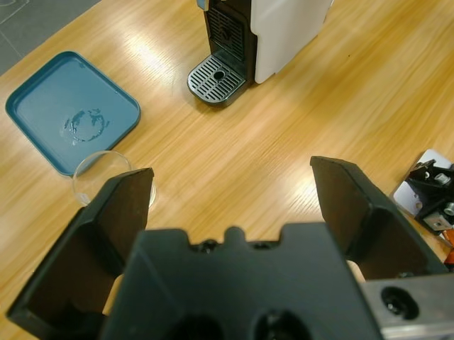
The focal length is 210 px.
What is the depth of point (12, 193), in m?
0.34
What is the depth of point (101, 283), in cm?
7.8
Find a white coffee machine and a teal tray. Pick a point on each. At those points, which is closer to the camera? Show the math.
White coffee machine: pixel (273, 32), depth: about 28.8 cm
Teal tray: pixel (72, 109), depth: about 37.5 cm
Depths: 28.8 < 37.5
Closer to the camera: white coffee machine
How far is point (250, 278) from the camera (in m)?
0.05
